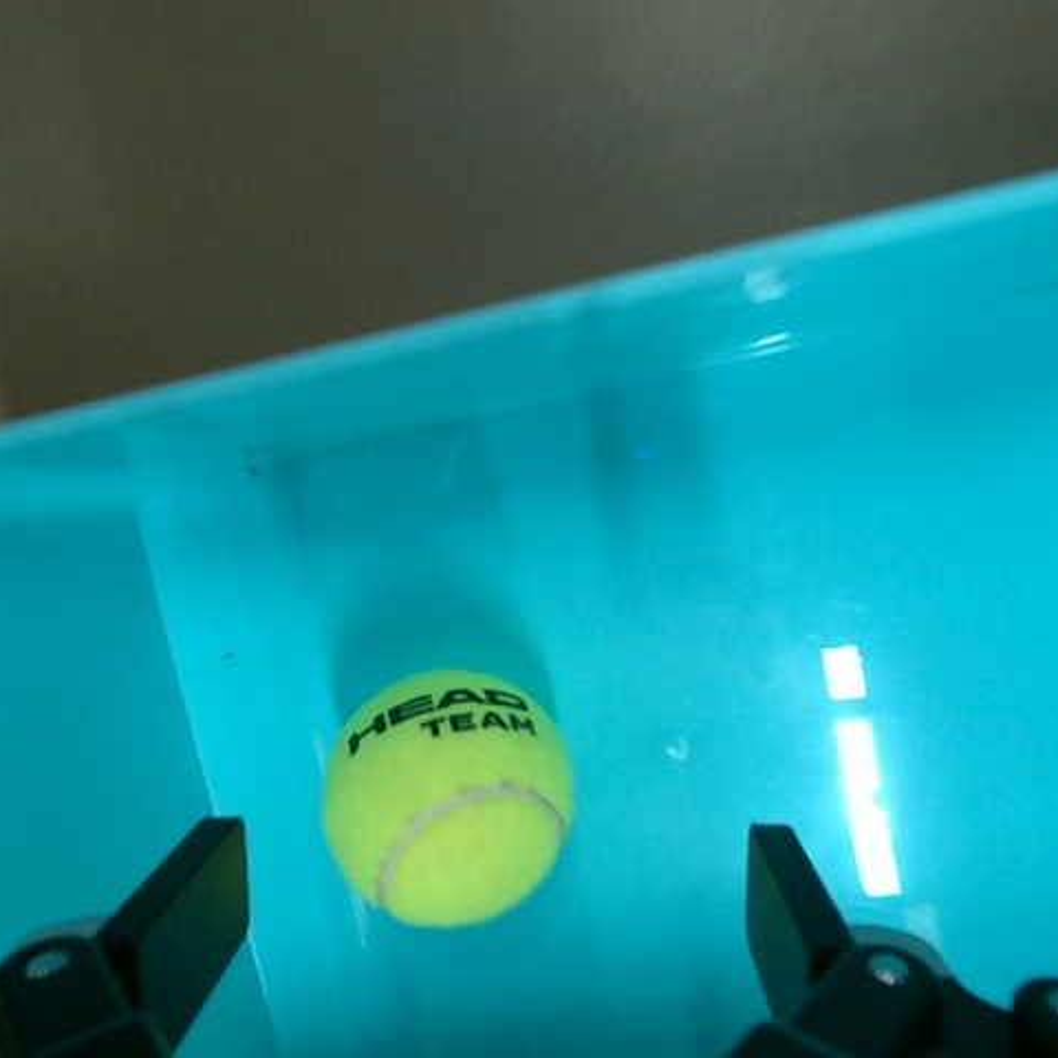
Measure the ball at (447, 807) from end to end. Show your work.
Real size ≈ 6.0 cm
Edge pixels: (447, 671), (447, 926)
Size in pixels = 926 − 671 = 255 px
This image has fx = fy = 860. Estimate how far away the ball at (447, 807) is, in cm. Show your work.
Depth = focal length × real size ÷ size in pixels = 860 × 6.0 ÷ 255 = 20.2 cm
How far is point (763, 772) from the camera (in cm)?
24.4
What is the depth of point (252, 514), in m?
0.253
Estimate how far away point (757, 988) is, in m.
0.253
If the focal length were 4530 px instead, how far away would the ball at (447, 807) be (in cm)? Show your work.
Depth = focal length × real size ÷ size in pixels = 4530 × 6.0 ÷ 255 = 106.6 cm
